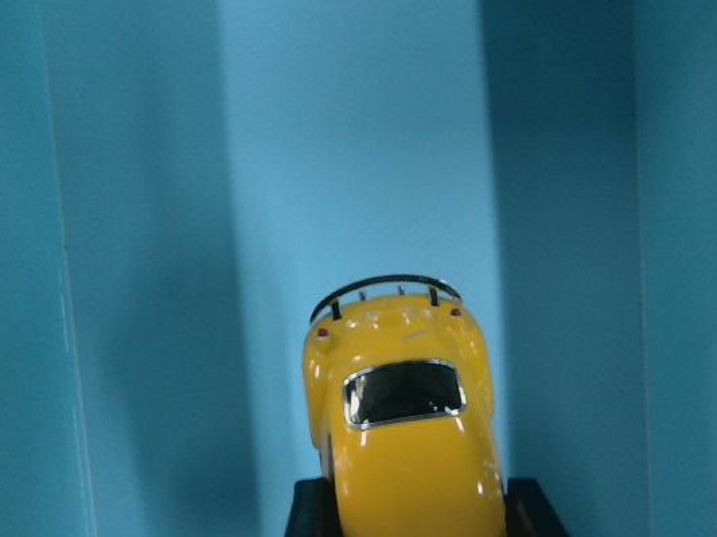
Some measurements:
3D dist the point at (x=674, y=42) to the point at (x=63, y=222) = 229 millimeters
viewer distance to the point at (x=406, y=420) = 134 millimeters
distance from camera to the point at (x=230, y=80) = 230 millimeters
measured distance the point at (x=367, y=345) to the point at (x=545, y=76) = 151 millimeters
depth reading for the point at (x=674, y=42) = 226 millimeters
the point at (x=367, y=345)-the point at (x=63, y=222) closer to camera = The point at (x=367, y=345)
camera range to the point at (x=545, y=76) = 243 millimeters
